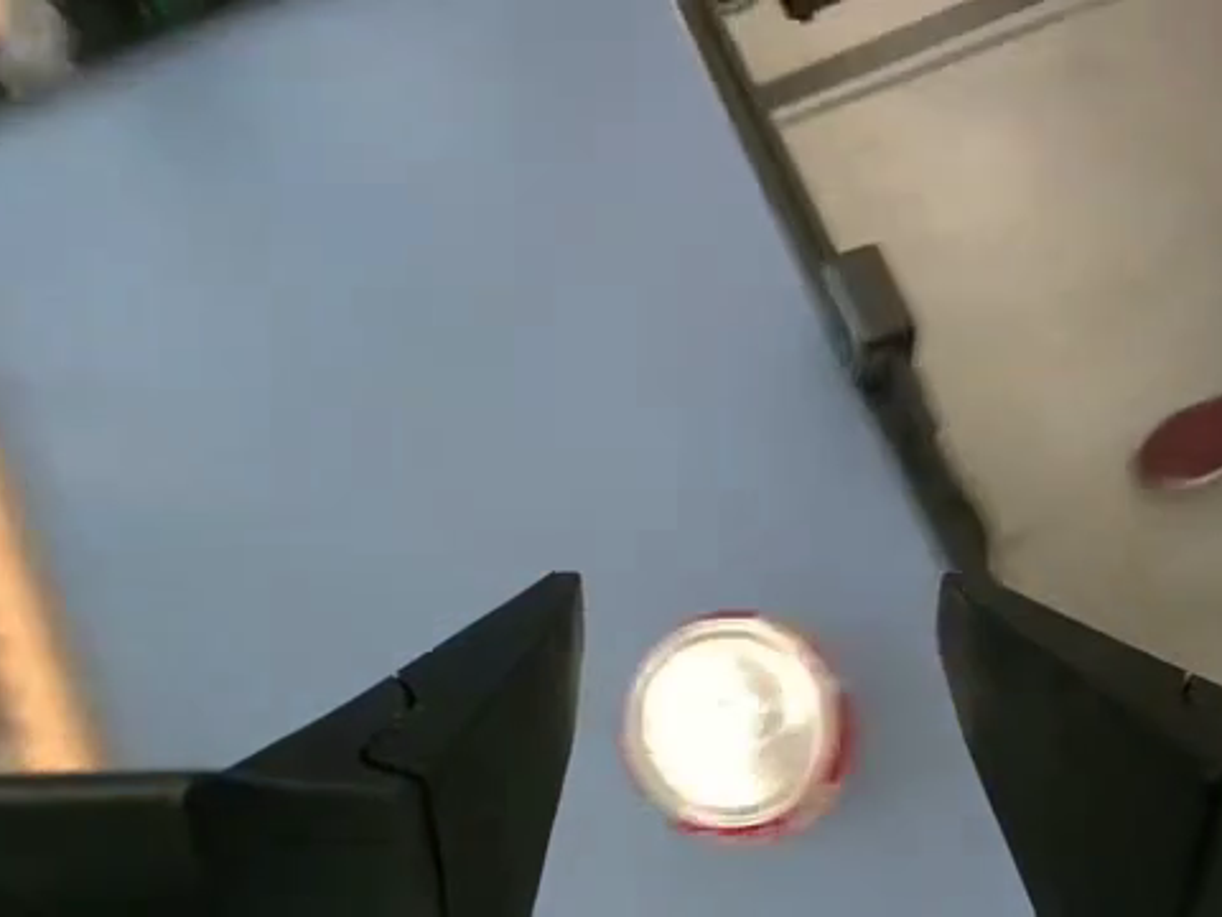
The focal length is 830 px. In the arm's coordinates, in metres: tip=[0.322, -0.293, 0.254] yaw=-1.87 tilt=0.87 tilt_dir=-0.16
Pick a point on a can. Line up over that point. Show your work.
Can: pixel (737, 737)
Going straight down, the gripper lands at: (806, 762)
Offset right in the image ~ -0.018 m
Offset up in the image ~ 0.007 m
Image right, in the arm's axes = (cos(yaw), sin(yaw)) = (cos(-1.87), sin(-1.87)) = (-0.295, -0.956)
Image up, in the arm's axes = (-sin(yaw), cos(yaw)) = (0.956, -0.295)
Move = offset right * image right + offset up * image up = -0.018 * (-0.295, -0.956) + 0.007 * (0.956, -0.295) = (0.012, 0.015) m
Target = tip + move = (0.322, -0.293) + (0.012, 0.015) = (0.334, -0.278) m
Distance to move = sqrt(0.012**2 + 0.015**2) = 0.019 m
Already lined up (within 0.02 m)? 0.019 < 0.02, so yes
